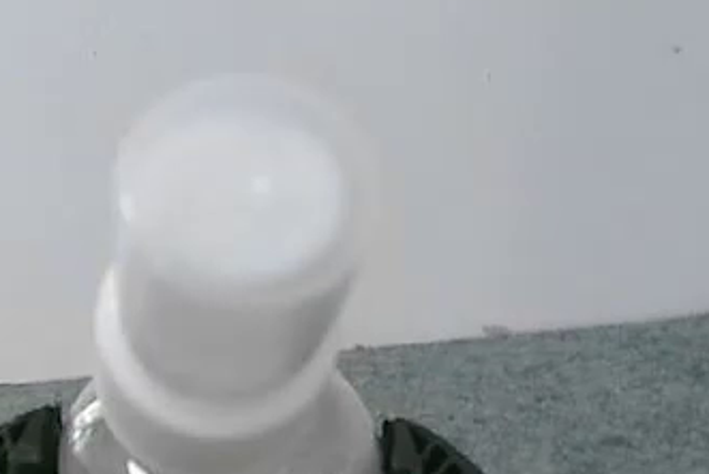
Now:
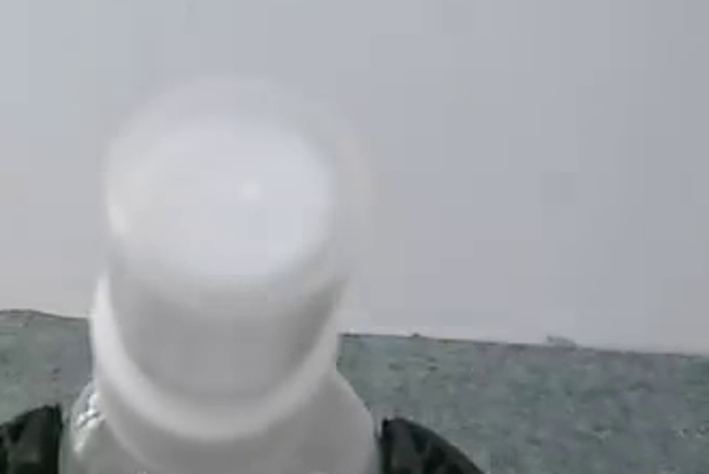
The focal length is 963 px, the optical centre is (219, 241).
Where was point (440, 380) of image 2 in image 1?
[384, 381]
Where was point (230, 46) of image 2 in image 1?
[139, 87]
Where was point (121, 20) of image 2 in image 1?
[34, 77]
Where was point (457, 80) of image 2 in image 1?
[354, 88]
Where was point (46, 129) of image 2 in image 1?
out of view
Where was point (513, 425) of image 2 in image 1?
[457, 409]
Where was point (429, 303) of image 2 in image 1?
[366, 312]
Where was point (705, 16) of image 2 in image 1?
out of view
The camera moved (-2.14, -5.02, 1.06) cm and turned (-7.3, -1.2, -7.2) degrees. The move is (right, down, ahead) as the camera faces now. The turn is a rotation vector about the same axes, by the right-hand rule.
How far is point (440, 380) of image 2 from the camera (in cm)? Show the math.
In image 1: (384, 381)
Lens distortion: small
With the camera's turn undone = (384, 381) rotated by (7.3, 1.2, 7.2) degrees = (392, 279)
Parallax in y = 279 - 380 = -101 px
Pixels from centre = 279 - 241 = 38 px
Depth = (focal length * move down - pixels from centre * move ahead) / parallax = (963 * (-5.02) - 38 * 1.06) / (-101) = (-4834.26 - 40.28) / (-101) = -4874.54 / (-101) = 48.3 cm
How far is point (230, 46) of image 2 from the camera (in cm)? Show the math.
In image 1: (139, 87)
Lens distortion: small
With the camera's turn undone = (139, 87) rotated by (7.3, 1.2, 7.2) degrees = (186, -49)
Parallax in y = -49 - 46 = -95 px
Pixels from centre = -49 - 241 = -290 px
Depth = (focal length * move down - pixels from centre * move ahead) / parallax = (963 * (-5.02) - (-290) * 1.06) / (-95) = (-4834.26 - (-307.4)) / (-95) = -4526.86 / (-95) = 47.7 cm
